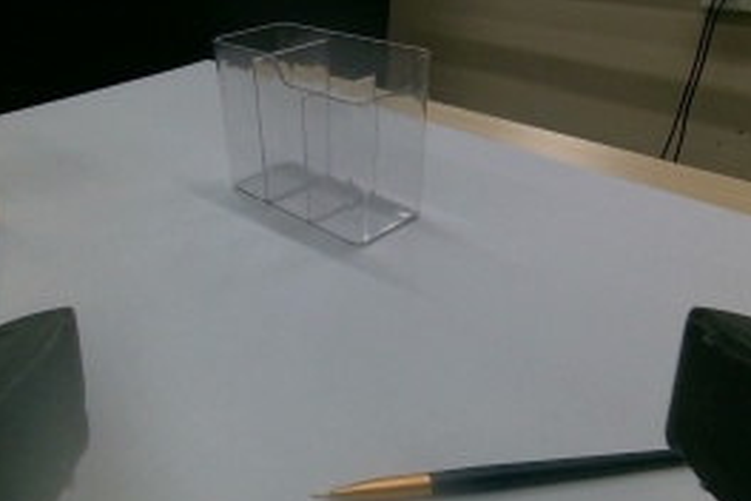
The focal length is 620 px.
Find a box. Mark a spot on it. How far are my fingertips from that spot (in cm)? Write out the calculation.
Where the fingertips would meet: pixel (366, 325), depth ≈ 11.2 cm
Box: pixel (328, 98), depth ≈ 32.2 cm
Ahead = object depth − fingertip depth = 32.2 − 11.2 = 21.0 cm
Right of the fingertips ≈ -0.3 cm
Down from the fingertips ≈ -10.6 cm
Straight-line distance = √(ahead² + right² + down²) = √(21.0² + (-0.3)² + (-10.6)²) = 23.5 cm
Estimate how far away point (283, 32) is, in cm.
40.2
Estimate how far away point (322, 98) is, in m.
0.326
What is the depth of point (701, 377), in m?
0.076
